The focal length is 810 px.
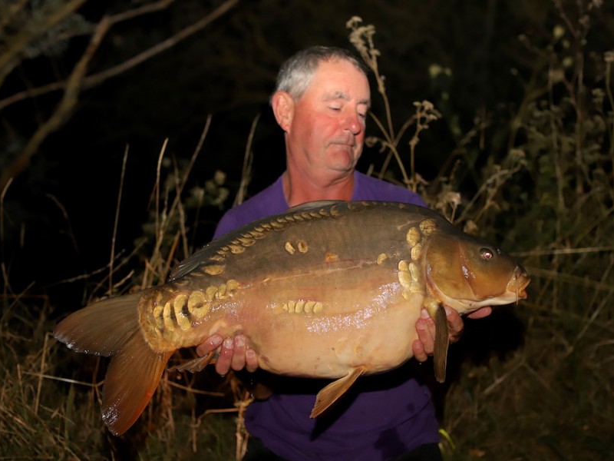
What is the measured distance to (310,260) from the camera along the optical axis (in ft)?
6.15

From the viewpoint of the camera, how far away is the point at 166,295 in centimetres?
183

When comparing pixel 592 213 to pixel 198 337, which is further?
pixel 592 213

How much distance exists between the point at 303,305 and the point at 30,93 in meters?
4.03

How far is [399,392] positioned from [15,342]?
1715mm

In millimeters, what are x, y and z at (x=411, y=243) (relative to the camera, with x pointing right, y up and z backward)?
(241, -31, -1879)

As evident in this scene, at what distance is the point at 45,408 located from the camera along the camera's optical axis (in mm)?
2648

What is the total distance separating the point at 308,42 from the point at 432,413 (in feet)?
21.7

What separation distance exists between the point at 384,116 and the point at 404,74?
25.4 inches

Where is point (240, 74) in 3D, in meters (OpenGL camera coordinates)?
(-0.70, 1.63, -8.52)

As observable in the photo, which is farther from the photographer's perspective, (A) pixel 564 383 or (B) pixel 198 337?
(A) pixel 564 383

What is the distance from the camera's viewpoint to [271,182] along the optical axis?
620 cm

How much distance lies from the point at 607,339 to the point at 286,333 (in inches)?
72.5

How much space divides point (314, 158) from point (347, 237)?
48 cm

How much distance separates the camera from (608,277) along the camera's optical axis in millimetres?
3426

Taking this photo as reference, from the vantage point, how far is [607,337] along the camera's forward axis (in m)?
3.26

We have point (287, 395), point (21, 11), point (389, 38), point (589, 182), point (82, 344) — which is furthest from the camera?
point (389, 38)

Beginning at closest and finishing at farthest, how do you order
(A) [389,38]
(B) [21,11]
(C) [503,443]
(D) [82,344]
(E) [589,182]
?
(D) [82,344]
(C) [503,443]
(E) [589,182]
(B) [21,11]
(A) [389,38]

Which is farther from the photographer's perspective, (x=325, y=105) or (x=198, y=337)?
(x=325, y=105)

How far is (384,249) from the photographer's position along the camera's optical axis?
187 centimetres

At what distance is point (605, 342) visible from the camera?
3123 millimetres

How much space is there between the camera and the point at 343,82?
2.30m

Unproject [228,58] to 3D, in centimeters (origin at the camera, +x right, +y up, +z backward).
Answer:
(-80, 175, -825)
